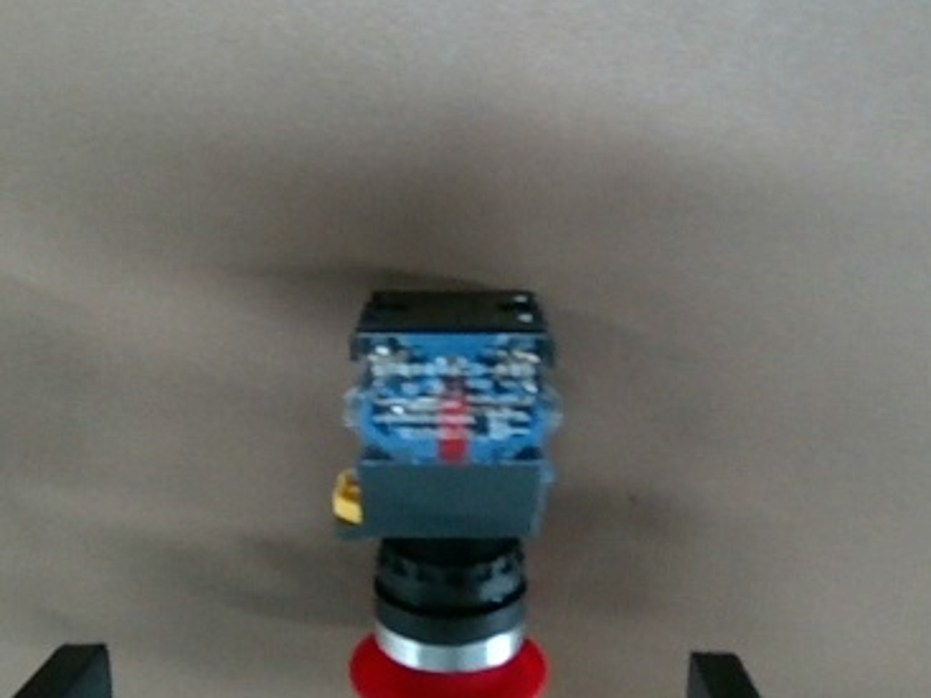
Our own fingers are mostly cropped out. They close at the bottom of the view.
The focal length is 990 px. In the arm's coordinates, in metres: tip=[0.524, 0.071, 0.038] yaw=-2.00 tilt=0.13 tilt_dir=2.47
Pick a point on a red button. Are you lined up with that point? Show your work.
Red button: at (445, 684)
Going straight down, the gripper lands at: (415, 628)
Offset right in the image ≈ 0.005 m
Offset up in the image ≈ -0.014 m
Image right, in the arm's axes = (cos(yaw), sin(yaw)) = (cos(-2.00), sin(-2.00)) = (-0.416, -0.909)
Image up, in the arm's axes = (-sin(yaw), cos(yaw)) = (0.909, -0.416)
Move = offset right × image right + offset up × image up = 0.005 × (-0.416, -0.909) + (-0.014) × (0.909, -0.416) = (-0.015, 0.001) m
Goal = tip + move = (0.524, 0.071) + (-0.015, 0.001) = (0.509, 0.072) m
Length of the move = √((-0.015)² + 0.001²) = 0.015 m
Lined up (within 0.02 m)? 0.015 < 0.02, so yes
